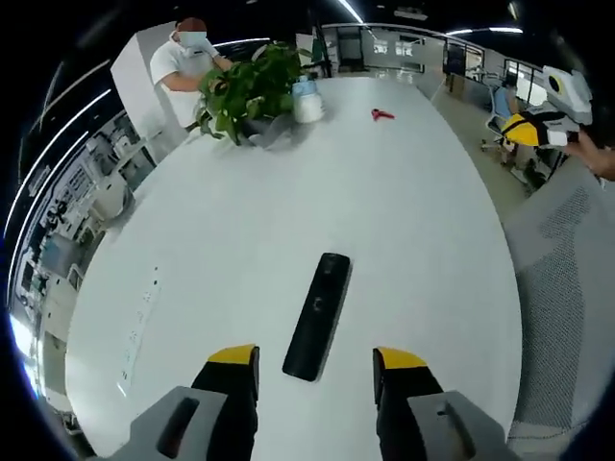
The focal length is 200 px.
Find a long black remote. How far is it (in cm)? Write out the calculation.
Location: (317, 322)
Opposite edges: (302, 310), (335, 321)
Apparent span = √((335 − 302)² + (321 − 310)²) = 35 px
Actual span ≈ 3.8 cm
Depth = focal length × actual span ÷ apparent span = 200 × 3.8 ÷ 35 = 21.7 cm
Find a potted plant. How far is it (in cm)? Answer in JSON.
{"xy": [244, 96], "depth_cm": 39.0}
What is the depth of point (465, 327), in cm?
17.9
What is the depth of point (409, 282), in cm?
22.6
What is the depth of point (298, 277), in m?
0.25
